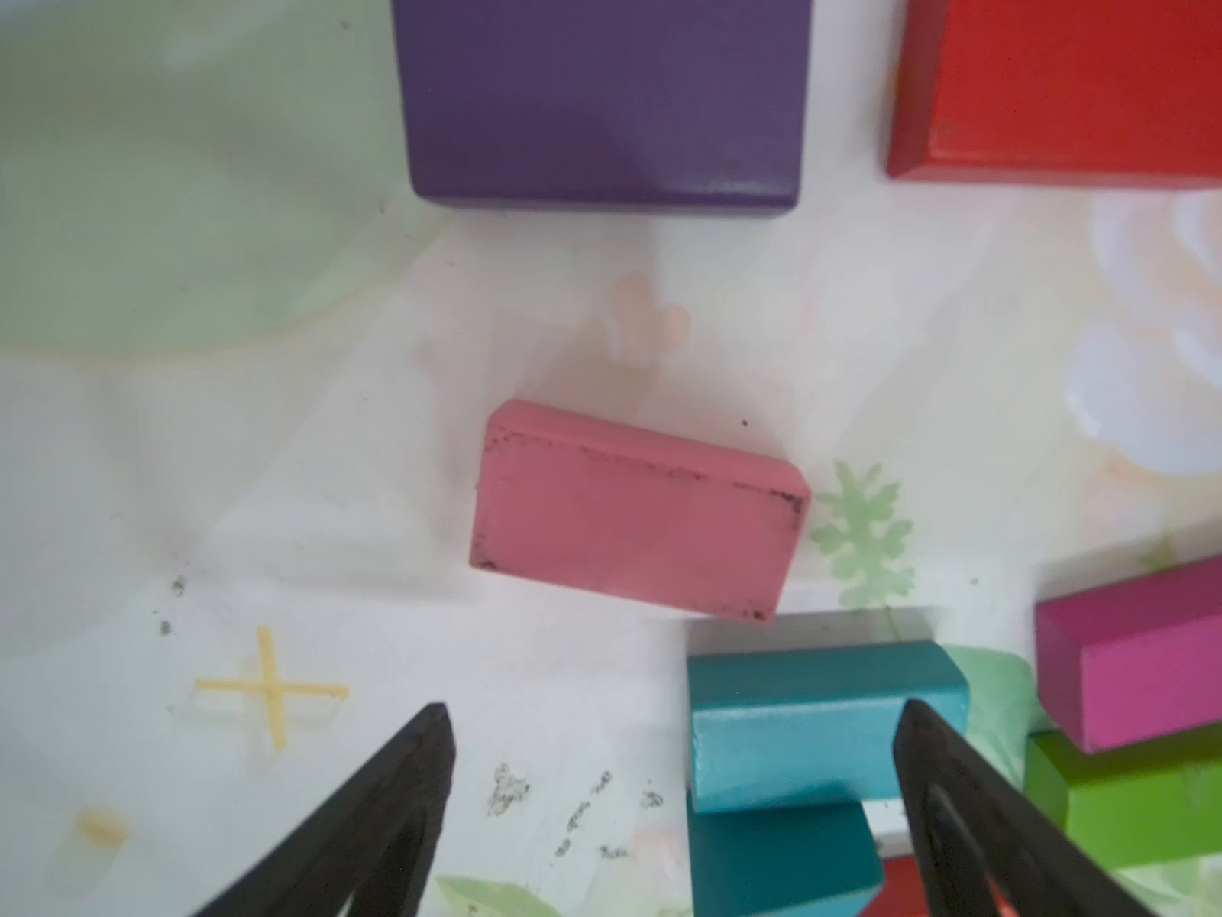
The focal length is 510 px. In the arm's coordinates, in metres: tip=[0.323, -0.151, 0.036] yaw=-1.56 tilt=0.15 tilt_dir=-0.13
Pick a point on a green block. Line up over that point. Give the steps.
Green block: at (1203, 791)
Where the gripper would land: (678, 635)
Offset right in the picture ≈ 0.126 m
Offset up in the picture ≈ -0.037 m
Picture right, in the arm's axes = (cos(yaw), sin(yaw)) = (cos(-1.56), sin(-1.56)) = (0.011, -1.000)
Picture up, in the arm's axes = (-sin(yaw), cos(yaw)) = (1.000, 0.011)
Move = offset right × picture right + offset up × picture up = 0.126 × (0.011, -1.000) + (-0.037) × (1.000, 0.011) = (-0.036, -0.126) m
New position = tip + move = (0.323, -0.151) + (-0.036, -0.126) = (0.287, -0.277) m
Length of the move = √((-0.036)² + (-0.126)²) = 0.131 m
Lined up to begin with (within 0.02 m)? 0.131 ≥ 0.02, so no
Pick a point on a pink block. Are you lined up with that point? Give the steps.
Pink block: at (617, 510)
Where the gripper would land: (678, 635)
Offset right in the picture ≈ -0.012 m
Offset up in the picture ≈ 0.037 m
Picture right, in the arm's axes = (cos(yaw), sin(yaw)) = (cos(-1.56), sin(-1.56)) = (0.011, -1.000)
Picture up, in the arm's axes = (-sin(yaw), cos(yaw)) = (1.000, 0.011)
Move = offset right × picture right + offset up × picture up = -0.012 × (0.011, -1.000) + 0.037 × (1.000, 0.011) = (0.037, 0.012) m
New position = tip + move = (0.323, -0.151) + (0.037, 0.012) = (0.360, -0.139) m
Length of the move = √(0.037² + 0.012²) = 0.039 m
Lined up (within 0.02 m)? 0.039 ≥ 0.02, so no
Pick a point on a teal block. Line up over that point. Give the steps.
Teal block: at (796, 717)
Where the gripper would land: (678, 635)
Offset right in the picture ≈ 0.025 m
Offset up in the picture ≈ -0.009 m
Picture right, in the arm's axes = (cos(yaw), sin(yaw)) = (cos(-1.56), sin(-1.56)) = (0.011, -1.000)
Picture up, in the arm's axes = (-sin(yaw), cos(yaw)) = (1.000, 0.011)
Move = offset right × picture right + offset up × picture up = 0.025 × (0.011, -1.000) + (-0.009) × (1.000, 0.011) = (-0.009, -0.025) m
New position = tip + move = (0.323, -0.151) + (-0.009, -0.025) = (0.314, -0.176) m
Length of the move = √((-0.009)² + (-0.025)²) = 0.027 m
Lined up to begin with (within 0.02 m)? 0.027 ≥ 0.02, so no
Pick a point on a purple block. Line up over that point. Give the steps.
Purple block: at (567, 103)
Where the gripper would land: (678, 635)
Offset right in the picture ≈ -0.016 m
Offset up in the picture ≈ 0.099 m
Picture right, in the arm's axes = (cos(yaw), sin(yaw)) = (cos(-1.56), sin(-1.56)) = (0.011, -1.000)
Picture up, in the arm's axes = (-sin(yaw), cos(yaw)) = (1.000, 0.011)
Move = offset right × picture right + offset up × picture up = -0.016 × (0.011, -1.000) + 0.099 × (1.000, 0.011) = (0.099, 0.017) m
New position = tip + move = (0.323, -0.151) + (0.099, 0.017) = (0.422, -0.134) m
Length of the move = √(0.099² + 0.017²) = 0.100 m
Lined up to begin with (within 0.02 m)? 0.100 ≥ 0.02, so no
